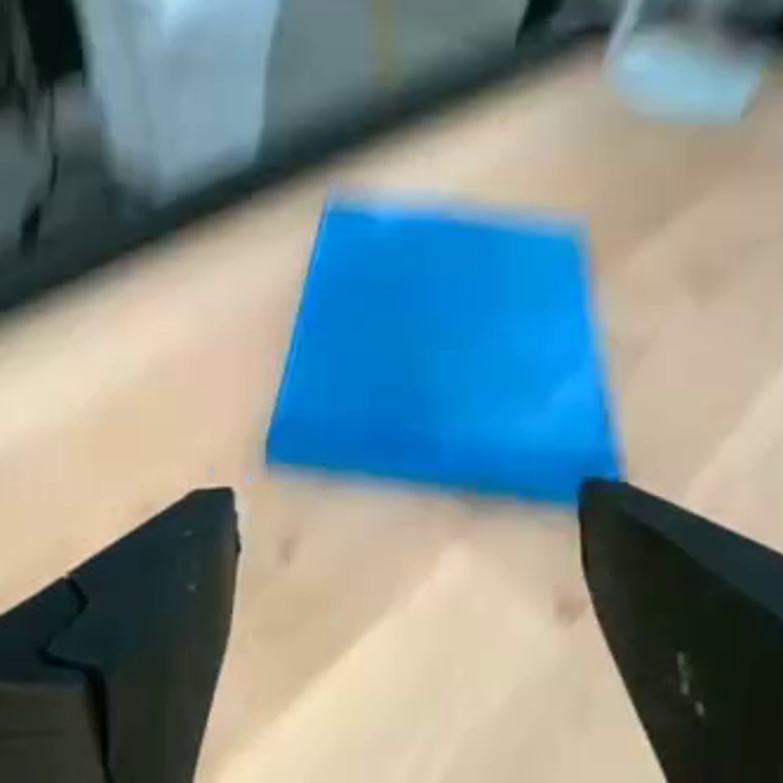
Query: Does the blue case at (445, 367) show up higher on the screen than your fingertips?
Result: Yes.
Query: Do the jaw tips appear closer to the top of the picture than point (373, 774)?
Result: Yes.
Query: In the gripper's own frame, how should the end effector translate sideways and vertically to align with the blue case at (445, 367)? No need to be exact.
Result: Shift 4 centimeters right and 6 centimeters down.
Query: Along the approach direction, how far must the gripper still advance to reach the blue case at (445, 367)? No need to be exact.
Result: Roughly 21 centimeters ahead of the tips.
